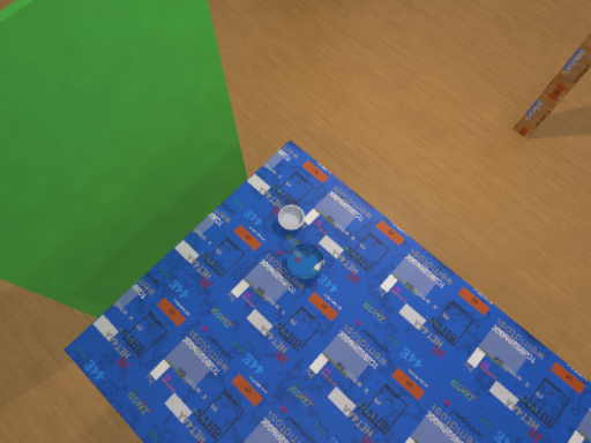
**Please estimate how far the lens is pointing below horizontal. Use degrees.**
69

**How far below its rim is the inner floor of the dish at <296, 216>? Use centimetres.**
2

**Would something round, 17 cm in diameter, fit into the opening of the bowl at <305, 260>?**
No.

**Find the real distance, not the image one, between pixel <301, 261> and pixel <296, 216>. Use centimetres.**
12

